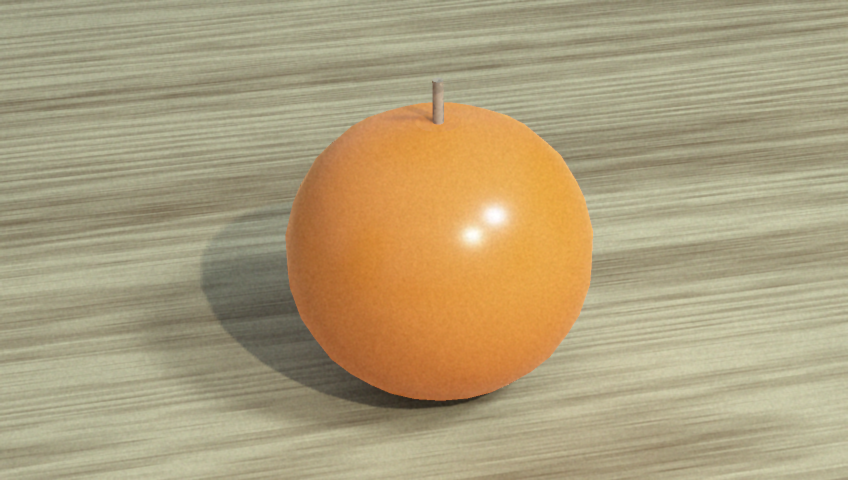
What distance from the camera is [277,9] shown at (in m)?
0.617

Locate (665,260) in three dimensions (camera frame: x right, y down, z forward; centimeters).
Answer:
(6.4, 0.5, 45.8)

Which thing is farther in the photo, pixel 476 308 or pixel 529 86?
pixel 529 86

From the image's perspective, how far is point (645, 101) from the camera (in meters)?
0.545

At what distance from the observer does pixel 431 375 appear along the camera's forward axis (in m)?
0.376

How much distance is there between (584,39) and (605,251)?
0.479 ft

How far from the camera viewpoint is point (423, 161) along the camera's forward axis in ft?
1.216

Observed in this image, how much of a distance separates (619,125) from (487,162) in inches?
6.53

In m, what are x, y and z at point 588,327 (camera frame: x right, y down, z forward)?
(0.041, 0.022, 0.429)

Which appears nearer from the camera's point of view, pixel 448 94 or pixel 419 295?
pixel 419 295

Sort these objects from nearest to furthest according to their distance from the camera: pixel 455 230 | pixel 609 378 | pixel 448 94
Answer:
pixel 455 230 < pixel 609 378 < pixel 448 94

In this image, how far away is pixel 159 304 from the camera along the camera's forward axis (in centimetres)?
44.1

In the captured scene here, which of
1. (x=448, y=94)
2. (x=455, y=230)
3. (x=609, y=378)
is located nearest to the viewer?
(x=455, y=230)

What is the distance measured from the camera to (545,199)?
1.228 feet

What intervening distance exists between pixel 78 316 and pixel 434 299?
0.115 meters

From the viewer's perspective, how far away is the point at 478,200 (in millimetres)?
366

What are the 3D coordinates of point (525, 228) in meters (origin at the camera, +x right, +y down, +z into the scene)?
(0.022, -0.002, 0.369)

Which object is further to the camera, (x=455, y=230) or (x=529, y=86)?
(x=529, y=86)

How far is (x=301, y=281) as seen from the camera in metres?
0.382

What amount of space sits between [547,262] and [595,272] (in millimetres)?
83

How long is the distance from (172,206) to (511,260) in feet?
0.496

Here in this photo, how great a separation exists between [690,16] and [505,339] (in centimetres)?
26.6

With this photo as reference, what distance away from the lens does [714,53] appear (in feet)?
1.896
